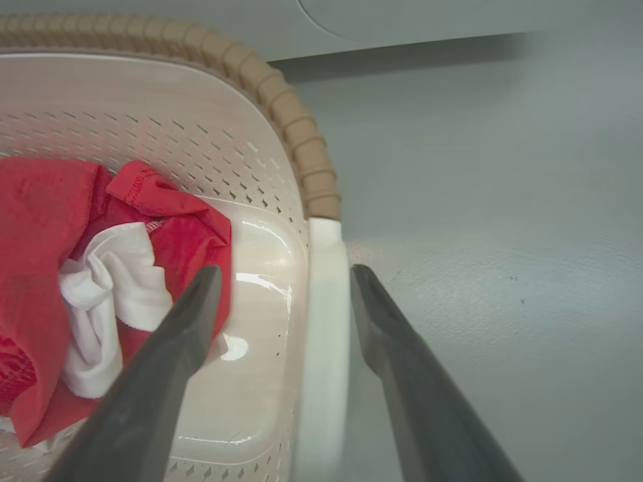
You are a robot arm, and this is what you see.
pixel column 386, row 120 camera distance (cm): 25.1
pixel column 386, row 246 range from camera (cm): 23.3
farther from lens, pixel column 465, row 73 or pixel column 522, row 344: pixel column 465, row 73
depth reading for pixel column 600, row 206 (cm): 21.7
